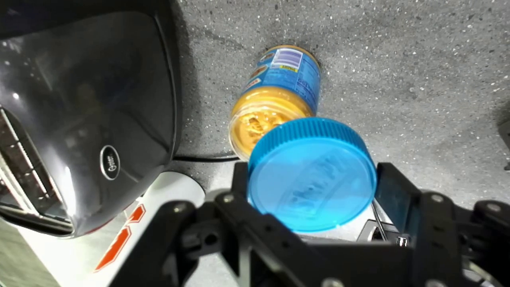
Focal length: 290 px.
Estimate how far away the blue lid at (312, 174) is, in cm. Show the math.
Real size ≈ 6.8 cm
Endpoints: (312, 117), (312, 232)
Size in the image = 232 − 117 = 115 px
Distance from the camera = focal length × real size / size in the image = 290 × 6.8 / 115 = 17.1 cm
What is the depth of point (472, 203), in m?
0.392
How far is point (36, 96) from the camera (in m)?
0.194
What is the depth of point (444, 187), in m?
0.384
